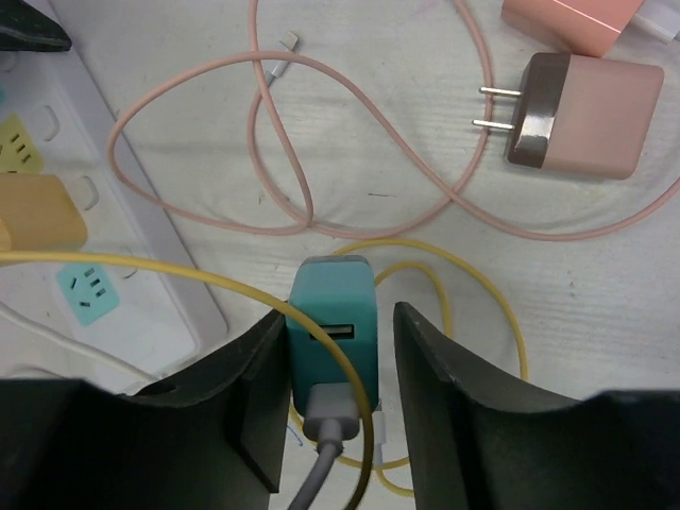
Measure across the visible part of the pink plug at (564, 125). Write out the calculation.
Physical size ≈ 4.1 cm
Edge pixels: (558, 172), (574, 54)
Size in pixels = sqrt((574 - 558)^2 + (172 - 54)^2) = 119 px
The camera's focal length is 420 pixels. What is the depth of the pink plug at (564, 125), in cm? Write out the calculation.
Depth = focal length * physical size / size in pixels = 420 * 4.1 / 119 = 14.5 cm
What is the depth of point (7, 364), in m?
0.305
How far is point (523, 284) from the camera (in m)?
0.189
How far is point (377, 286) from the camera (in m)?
0.209
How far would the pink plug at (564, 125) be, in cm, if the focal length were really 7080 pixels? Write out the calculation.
Depth = focal length * physical size / size in pixels = 7080 * 4.1 / 119 = 243.9 cm
